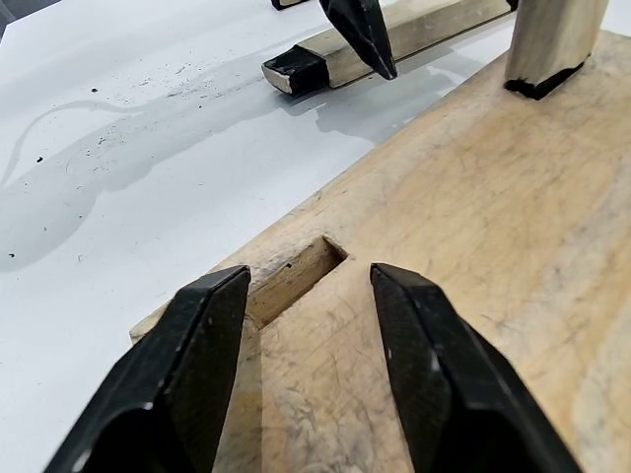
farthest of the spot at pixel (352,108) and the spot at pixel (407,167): the spot at pixel (352,108)
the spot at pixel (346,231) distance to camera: 110 millimeters
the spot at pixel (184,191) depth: 172 millimeters
